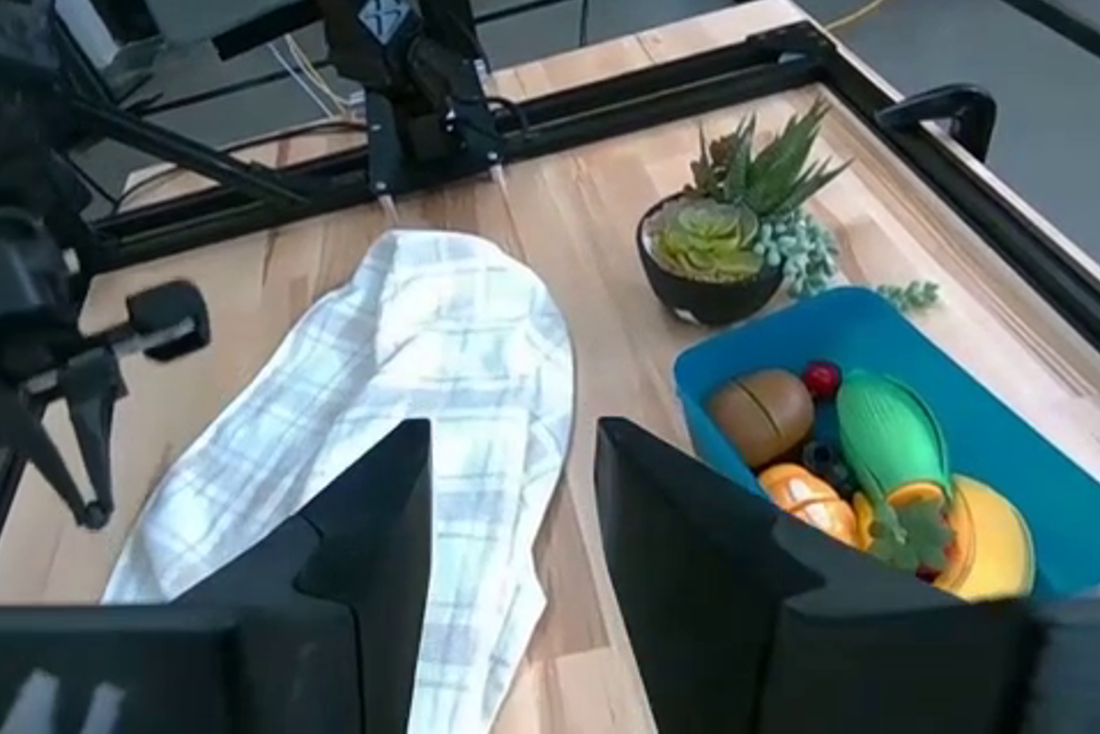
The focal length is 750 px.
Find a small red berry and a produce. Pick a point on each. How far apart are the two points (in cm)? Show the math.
Small red berry: at (822, 373), depth ≈ 44.6 cm
Produce: at (762, 410), depth ≈ 41.1 cm
Offset across the image ≈ 5.4 cm
Depth offset = 44.6 - 41.1 = 3.5 cm
Total distance = √(offset across the image² + depth offset²) = √(5.4² + 3.5²) = 6.4 cm
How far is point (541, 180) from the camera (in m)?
0.682
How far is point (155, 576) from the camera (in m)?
0.477
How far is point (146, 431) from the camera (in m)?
0.576
